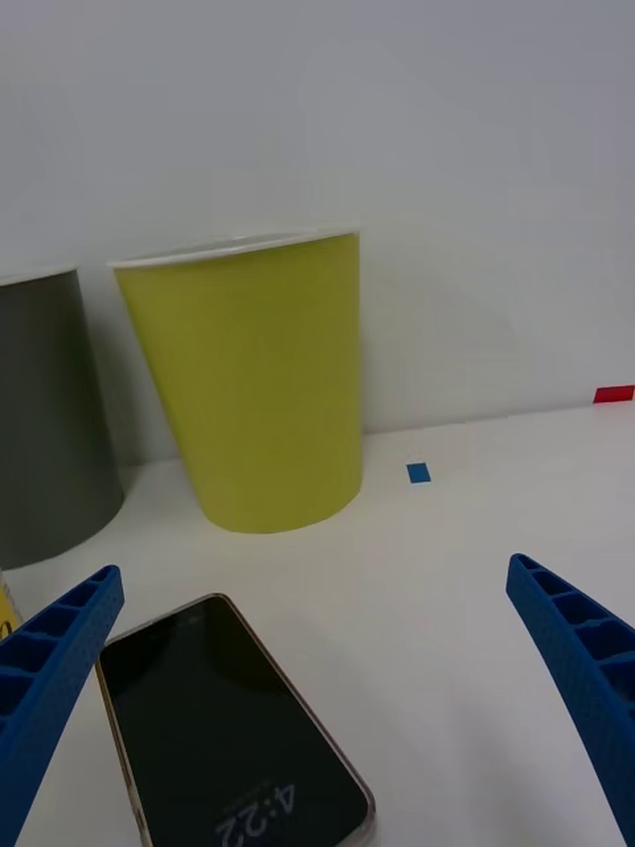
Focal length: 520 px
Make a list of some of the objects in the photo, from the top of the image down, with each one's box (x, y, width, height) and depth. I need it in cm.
yellow-green paper cup: [112, 230, 249, 302], 36.1 cm
dark gray paper cup: [0, 269, 123, 300], 43.1 cm
black smartphone: [97, 594, 277, 253], 22.3 cm

